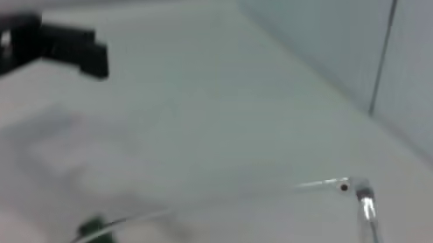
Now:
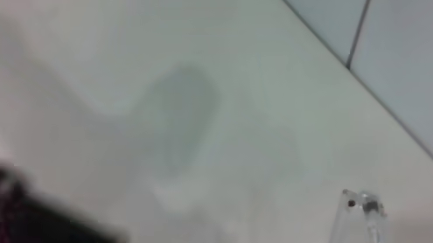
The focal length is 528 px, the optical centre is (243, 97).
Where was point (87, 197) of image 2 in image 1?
[156, 141]
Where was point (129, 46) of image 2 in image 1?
[199, 70]
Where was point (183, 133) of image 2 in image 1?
[233, 118]
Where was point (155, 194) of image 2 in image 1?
[207, 146]
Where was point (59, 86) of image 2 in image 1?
[145, 83]
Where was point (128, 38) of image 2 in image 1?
[199, 66]
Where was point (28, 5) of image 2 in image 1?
[130, 42]
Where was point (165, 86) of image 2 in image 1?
[223, 92]
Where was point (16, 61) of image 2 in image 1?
[116, 68]
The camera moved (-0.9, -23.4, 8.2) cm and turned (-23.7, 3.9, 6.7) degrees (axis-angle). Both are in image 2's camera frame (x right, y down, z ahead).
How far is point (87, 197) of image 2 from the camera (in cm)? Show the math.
Same point in image 1: (156, 141)
Lens distortion: small
With the camera's turn undone = (156, 141) rotated by (23.7, -3.9, -6.7) degrees = (106, -72)
Parallax in y = -72 - 197 = -269 px
Pixels from centre = -72 - 97 = -169 px
Depth = (focal length * move down - pixels from centre * move ahead) / parallax = (528 * (-23.4) - (-169) * 8.2) / (-269) = (-12355.2 - (-1385.8)) / (-269) = -10969.4 / (-269) = 40.8 cm
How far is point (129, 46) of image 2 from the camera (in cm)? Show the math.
Same point in image 1: (199, 70)
Lens distortion: small
With the camera's turn undone = (199, 70) rotated by (23.7, -3.9, -6.7) degrees = (138, -160)
Parallax in y = -160 - 46 = -206 px
Pixels from centre = -160 - 97 = -257 px
Depth = (focal length * move down - pixels from centre * move ahead) / parallax = (528 * (-23.4) - (-257) * 8.2) / (-206) = (-12355.2 - (-2107.4)) / (-206) = -10247.8 / (-206) = 49.7 cm
